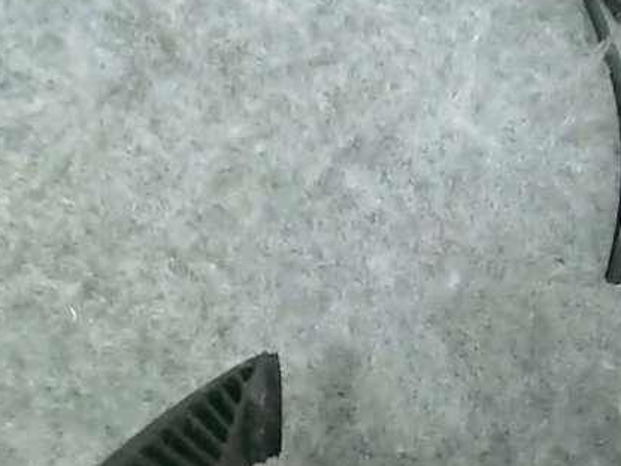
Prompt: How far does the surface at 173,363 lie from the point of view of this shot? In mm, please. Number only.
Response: 149

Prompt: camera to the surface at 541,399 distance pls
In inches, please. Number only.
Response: 6.2

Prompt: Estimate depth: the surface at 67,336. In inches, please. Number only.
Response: 5.8

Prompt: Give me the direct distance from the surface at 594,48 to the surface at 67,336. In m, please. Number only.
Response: 0.159

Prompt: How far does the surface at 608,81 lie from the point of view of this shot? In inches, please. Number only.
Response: 7.5

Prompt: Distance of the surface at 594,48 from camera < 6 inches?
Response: no

